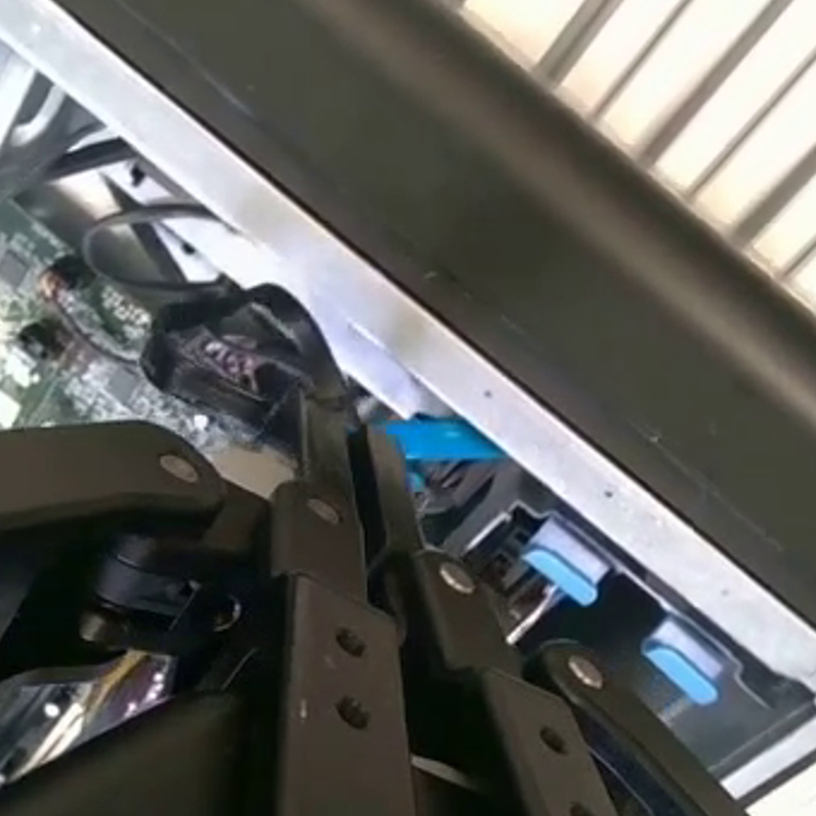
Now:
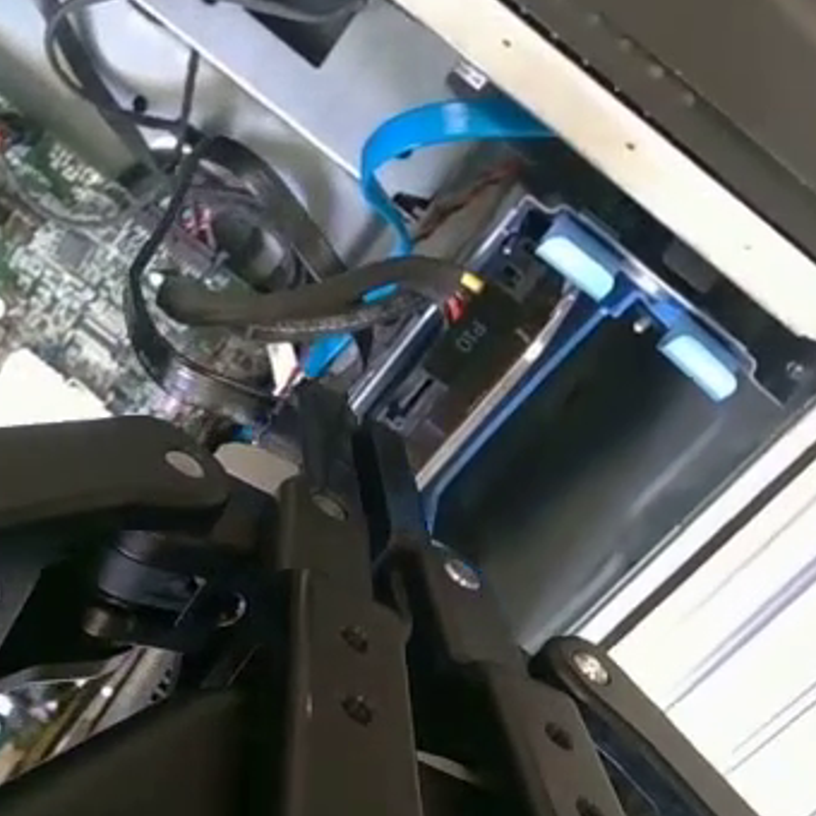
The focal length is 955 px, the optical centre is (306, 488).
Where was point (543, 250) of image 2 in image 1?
[530, 556]
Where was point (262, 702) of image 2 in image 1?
on the gripper
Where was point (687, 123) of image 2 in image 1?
[666, 480]
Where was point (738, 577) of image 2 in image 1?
hidden
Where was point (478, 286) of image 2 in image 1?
hidden
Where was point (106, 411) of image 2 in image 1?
hidden
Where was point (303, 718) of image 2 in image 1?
on the gripper
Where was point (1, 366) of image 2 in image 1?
hidden
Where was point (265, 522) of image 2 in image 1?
on the gripper
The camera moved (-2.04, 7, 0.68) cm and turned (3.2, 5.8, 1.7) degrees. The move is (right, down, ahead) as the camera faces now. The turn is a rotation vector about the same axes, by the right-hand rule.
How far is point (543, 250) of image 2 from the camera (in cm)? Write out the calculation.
Match in image 1: (530, 556)
Lens distortion: small
With the camera's turn undone = (530, 556) rotated by (-3.2, -5.8, -1.7) degrees = (434, 603)
Disparity in y = 603 - 250 = 353 px
Pixels from centre = 603 - 488 = 115 px
Depth = (focal length · move down - pixels from centre · move ahead) / disparity = (955 · 7 - 115 · 0.68) / 353 = (6685 - 78.2) / 353 = 6606.8 / 353 = 18.7 cm
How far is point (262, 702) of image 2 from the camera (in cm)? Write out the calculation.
Match in image 1: it moves with the camera, so can't triangulate
Depth ≈ 8.8 cm
